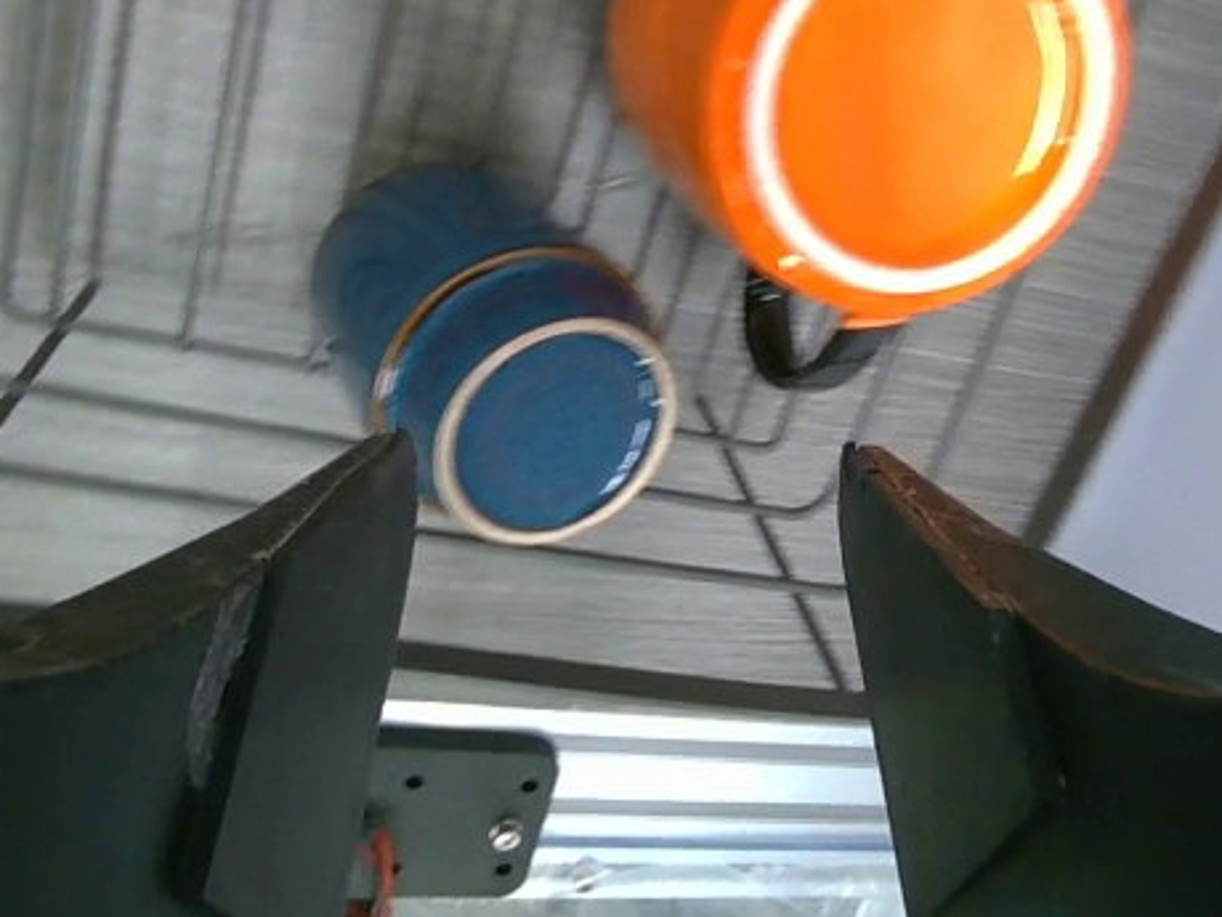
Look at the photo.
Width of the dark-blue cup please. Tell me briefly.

Looks like 0.054 m.

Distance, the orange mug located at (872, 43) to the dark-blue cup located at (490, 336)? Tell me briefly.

Around 0.085 m.

